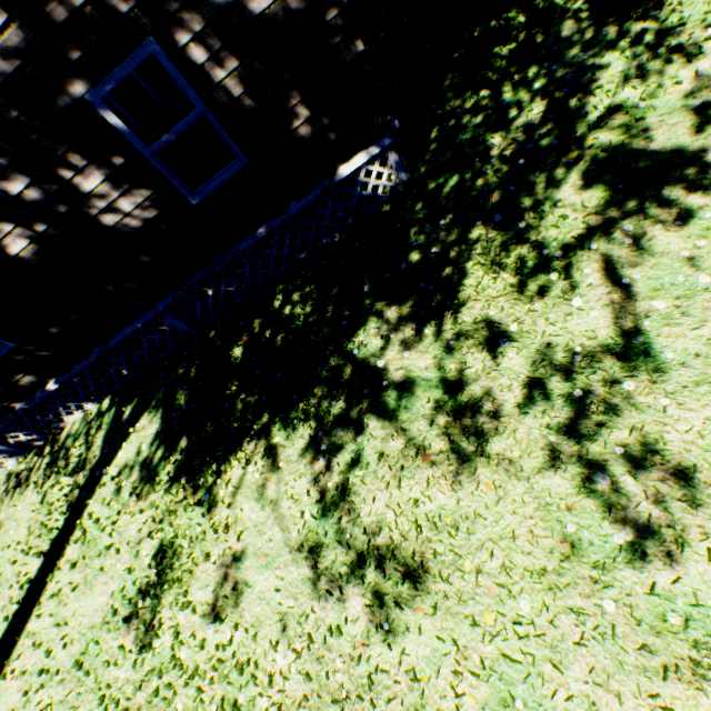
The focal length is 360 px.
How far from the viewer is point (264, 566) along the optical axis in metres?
4.42

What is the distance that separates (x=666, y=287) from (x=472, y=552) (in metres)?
3.46

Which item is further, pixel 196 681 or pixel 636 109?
pixel 636 109

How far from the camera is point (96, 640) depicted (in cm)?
499

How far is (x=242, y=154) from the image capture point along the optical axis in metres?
5.03

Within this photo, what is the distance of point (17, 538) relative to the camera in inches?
271

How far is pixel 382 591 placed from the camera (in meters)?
3.72

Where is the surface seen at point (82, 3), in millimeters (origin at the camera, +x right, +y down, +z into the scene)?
(-2732, -3522, 3561)

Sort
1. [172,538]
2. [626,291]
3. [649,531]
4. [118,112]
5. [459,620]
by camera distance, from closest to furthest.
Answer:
[649,531]
[459,620]
[626,291]
[172,538]
[118,112]

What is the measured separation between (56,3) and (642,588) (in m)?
7.57

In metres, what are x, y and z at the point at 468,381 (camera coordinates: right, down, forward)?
(1.37, 0.32, 4.31)

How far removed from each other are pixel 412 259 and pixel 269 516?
4248 mm

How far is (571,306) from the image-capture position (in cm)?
414

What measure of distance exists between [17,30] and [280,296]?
423 cm

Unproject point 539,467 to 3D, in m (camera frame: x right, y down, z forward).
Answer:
(1.84, 1.12, 3.55)

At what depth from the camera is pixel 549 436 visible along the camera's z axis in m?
3.68

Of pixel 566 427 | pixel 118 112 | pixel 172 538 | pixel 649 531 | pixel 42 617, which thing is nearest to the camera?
pixel 649 531

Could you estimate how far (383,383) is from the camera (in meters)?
4.75

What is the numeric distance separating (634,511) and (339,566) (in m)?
2.97

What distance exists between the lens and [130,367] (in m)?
7.32

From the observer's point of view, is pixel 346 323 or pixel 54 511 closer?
pixel 346 323

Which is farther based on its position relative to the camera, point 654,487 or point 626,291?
point 626,291

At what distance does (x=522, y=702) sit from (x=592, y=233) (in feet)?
16.1
